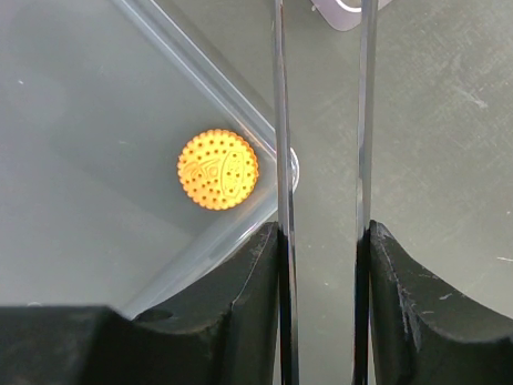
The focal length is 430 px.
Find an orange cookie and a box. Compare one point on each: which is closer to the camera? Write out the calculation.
Orange cookie: pixel (217, 169), depth ≈ 26.2 cm
Box: pixel (344, 13), depth ≈ 22.9 cm
Depths: 22.9 < 26.2
Closer: box
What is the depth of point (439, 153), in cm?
28.3
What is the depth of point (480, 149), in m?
0.28
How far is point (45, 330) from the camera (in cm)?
3.4
